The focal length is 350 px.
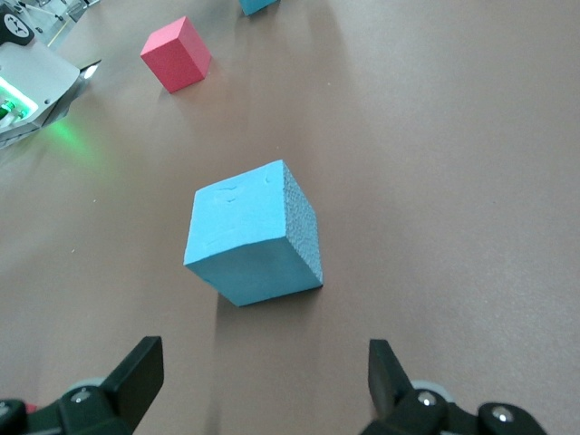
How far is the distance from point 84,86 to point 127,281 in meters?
0.53

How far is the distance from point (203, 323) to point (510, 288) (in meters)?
0.19

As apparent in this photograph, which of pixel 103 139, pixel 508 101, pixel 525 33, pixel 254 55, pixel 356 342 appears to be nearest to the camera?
pixel 356 342

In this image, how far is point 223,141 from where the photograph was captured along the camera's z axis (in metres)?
0.36

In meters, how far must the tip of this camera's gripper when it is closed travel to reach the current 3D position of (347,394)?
0.05

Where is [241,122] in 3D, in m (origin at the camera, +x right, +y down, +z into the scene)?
(-0.053, -0.101, 0.368)

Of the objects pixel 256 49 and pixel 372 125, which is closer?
pixel 372 125

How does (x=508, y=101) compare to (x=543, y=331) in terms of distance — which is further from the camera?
(x=508, y=101)

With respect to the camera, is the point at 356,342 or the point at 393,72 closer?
the point at 356,342

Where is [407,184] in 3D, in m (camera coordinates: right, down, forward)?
(0.079, -0.024, 0.241)

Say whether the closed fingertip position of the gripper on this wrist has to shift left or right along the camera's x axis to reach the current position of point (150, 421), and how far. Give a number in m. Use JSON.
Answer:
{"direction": "left", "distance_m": 0.077}

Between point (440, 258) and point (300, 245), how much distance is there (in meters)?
0.08

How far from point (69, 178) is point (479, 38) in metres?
0.49

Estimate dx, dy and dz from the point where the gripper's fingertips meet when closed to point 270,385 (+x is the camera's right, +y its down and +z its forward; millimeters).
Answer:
(-2, 35, 35)

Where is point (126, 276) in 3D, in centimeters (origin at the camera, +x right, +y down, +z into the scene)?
(-14.3, 5.0, 30.0)

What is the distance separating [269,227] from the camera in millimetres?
187

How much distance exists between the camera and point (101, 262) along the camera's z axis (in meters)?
0.33

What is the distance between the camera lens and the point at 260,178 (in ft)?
0.70

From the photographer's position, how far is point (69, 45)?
0.90 meters

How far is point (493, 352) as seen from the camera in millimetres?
167

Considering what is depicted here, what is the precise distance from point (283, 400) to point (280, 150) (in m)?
0.20

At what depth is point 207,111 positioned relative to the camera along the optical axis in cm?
40.9

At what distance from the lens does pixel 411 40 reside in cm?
33.5

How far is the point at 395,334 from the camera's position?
18.9cm

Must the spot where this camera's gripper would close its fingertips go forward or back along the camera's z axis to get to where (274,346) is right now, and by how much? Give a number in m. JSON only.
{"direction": "forward", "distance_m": 0.048}

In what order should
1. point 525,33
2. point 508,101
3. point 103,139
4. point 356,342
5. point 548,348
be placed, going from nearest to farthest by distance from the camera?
point 548,348 → point 356,342 → point 508,101 → point 525,33 → point 103,139

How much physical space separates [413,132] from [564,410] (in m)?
0.19
